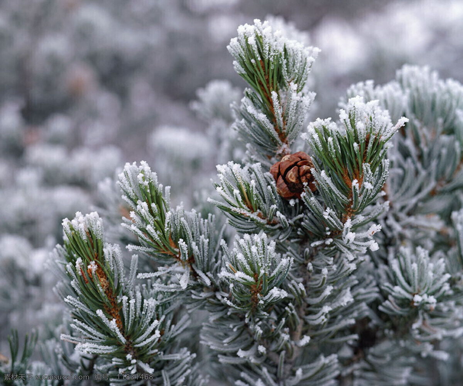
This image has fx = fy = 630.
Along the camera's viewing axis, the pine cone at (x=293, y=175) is 43.6 centimetres out.
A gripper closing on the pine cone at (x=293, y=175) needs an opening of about 3.5 centimetres.
